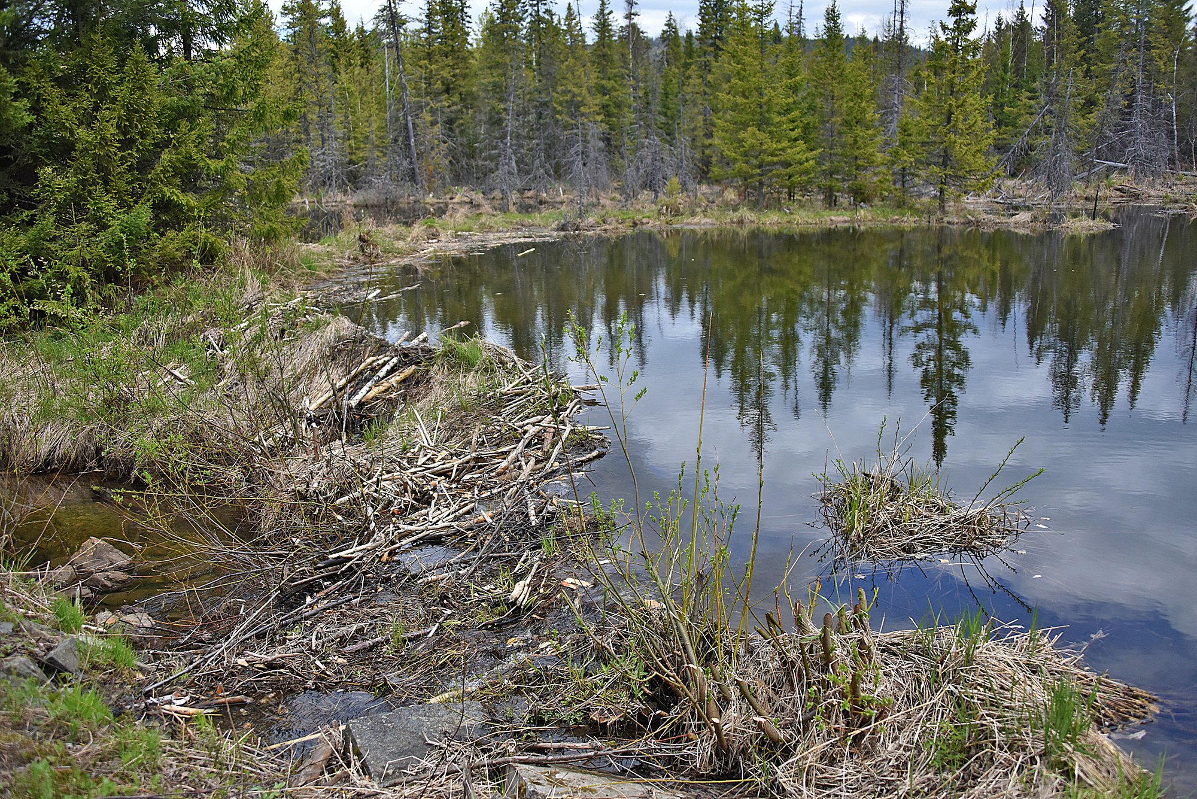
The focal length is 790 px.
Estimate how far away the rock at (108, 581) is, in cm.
551.2
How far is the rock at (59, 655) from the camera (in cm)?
373.2
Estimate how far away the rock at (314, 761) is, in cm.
347.5
